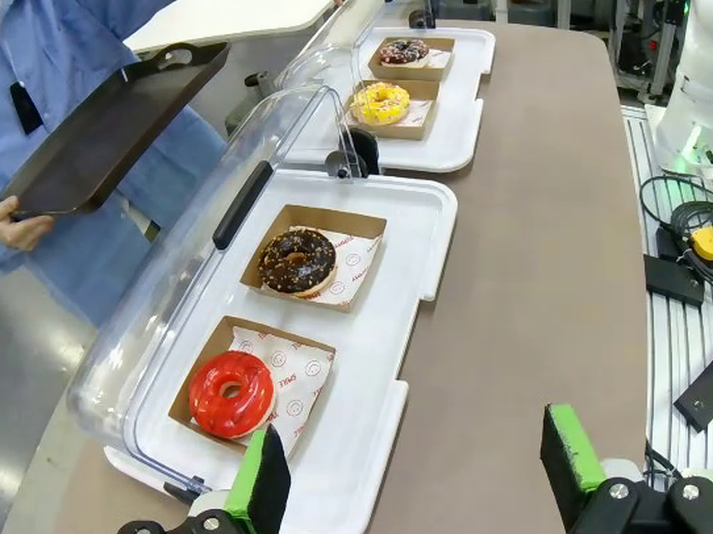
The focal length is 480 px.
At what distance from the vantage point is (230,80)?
6.463 ft

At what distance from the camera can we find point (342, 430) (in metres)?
0.44

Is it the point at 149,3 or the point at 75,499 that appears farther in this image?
the point at 149,3

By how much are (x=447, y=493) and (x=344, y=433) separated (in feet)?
0.38

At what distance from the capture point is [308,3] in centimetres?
121.2

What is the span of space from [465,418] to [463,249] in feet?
0.70

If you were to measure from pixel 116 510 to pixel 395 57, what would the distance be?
0.82 metres

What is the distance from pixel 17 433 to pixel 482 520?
1866 millimetres

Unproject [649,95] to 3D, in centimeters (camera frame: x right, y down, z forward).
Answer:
(158.7, -95.9, 214.8)

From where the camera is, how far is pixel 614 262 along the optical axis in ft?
1.71

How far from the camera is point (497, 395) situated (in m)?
0.45

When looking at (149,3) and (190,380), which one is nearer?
(190,380)

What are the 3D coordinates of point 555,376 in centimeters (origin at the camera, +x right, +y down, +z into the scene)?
(20.3, 11.1, 44.7)

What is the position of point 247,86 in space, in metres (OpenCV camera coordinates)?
(-0.443, -0.738, 1.817)

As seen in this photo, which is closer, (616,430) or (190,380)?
(616,430)

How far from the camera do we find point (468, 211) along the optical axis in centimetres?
60.2

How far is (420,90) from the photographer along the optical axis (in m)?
0.78

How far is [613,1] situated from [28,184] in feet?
7.15

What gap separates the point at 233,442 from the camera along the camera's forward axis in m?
0.44

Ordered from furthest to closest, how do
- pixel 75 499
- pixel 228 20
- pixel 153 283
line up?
pixel 228 20 → pixel 75 499 → pixel 153 283

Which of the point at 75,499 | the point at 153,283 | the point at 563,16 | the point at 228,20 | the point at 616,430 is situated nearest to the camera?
the point at 153,283

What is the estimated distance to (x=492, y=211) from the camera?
0.60 meters

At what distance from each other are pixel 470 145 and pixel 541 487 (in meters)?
0.46
